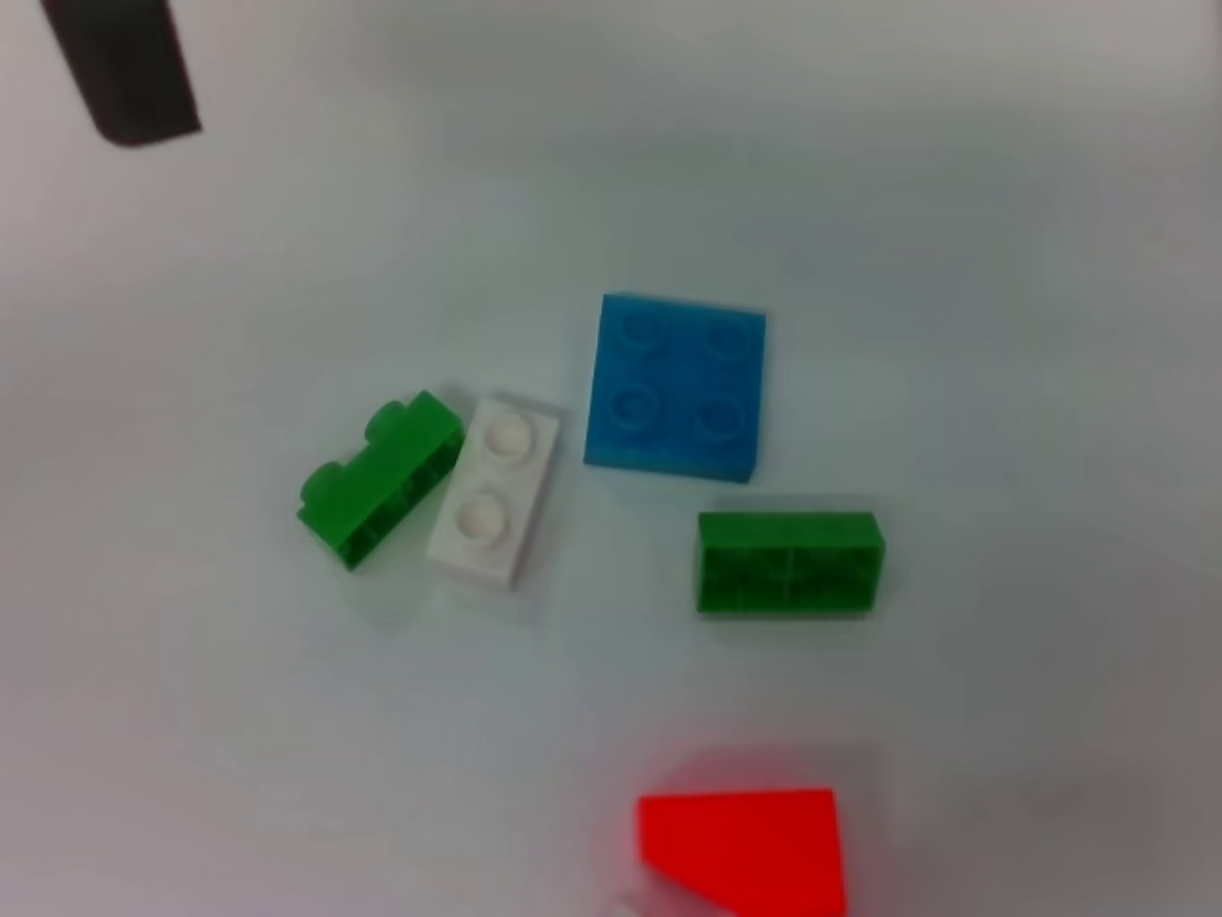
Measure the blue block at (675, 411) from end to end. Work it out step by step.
Physical size ≈ 3.3 cm
Endpoints: (668, 473), (689, 304)
Size in the image = sqrt((689 - 668)^2 + (473 - 304)^2) = 170 px
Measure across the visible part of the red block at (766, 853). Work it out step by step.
Physical size ≈ 3.2 cm
Endpoints: (638, 853), (842, 853)
Size in the image = 842 - 638 = 204 px
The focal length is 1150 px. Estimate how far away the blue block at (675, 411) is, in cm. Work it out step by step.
Depth = focal length * physical size / size in the image = 1150 * 3.3 / 170 = 22.3 cm
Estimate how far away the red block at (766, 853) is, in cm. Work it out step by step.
Depth = focal length * physical size / size in the image = 1150 * 3.2 / 204 = 18.0 cm
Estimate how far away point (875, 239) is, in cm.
23.7
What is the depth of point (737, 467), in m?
0.210
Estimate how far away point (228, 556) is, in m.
0.208
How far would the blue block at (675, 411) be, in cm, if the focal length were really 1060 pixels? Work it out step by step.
Depth = focal length * physical size / size in the image = 1060 * 3.3 / 170 = 20.6 cm
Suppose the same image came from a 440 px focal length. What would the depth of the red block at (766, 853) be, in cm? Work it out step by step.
Depth = focal length * physical size / size in the image = 440 * 3.2 / 204 = 6.9 cm
